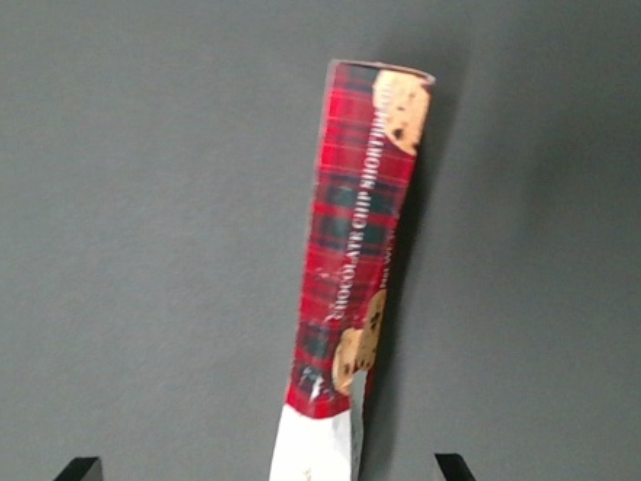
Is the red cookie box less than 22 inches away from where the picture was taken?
Yes.
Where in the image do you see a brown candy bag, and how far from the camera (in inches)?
Not found.
